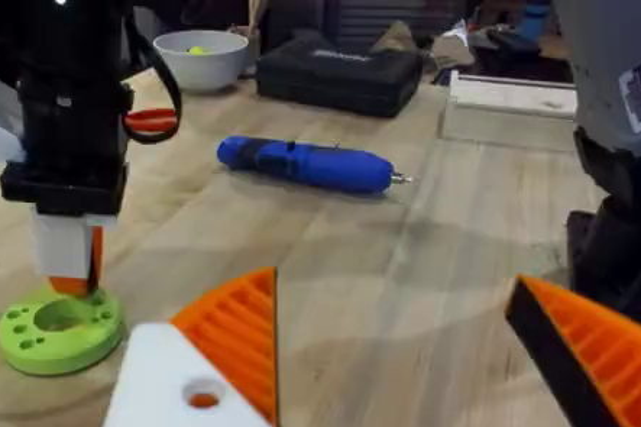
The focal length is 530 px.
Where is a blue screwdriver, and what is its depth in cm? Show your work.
Pixel: (307, 164)
Endpoints: (216, 151), (412, 180)
Span in pixels = sqrt((412 - 216)^2 + (180 - 151)^2) = 198 px
True span ≈ 23.0 cm
Distance = focal length * true span / span in pixels = 530 * 23.0 / 198 = 61.6 cm
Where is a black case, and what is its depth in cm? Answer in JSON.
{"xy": [337, 73], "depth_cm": 77.5}
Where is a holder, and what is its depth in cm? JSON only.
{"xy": [41, 351], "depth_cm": 36.6}
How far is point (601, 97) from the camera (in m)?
0.36
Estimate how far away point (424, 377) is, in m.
0.38
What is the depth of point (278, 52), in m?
0.84
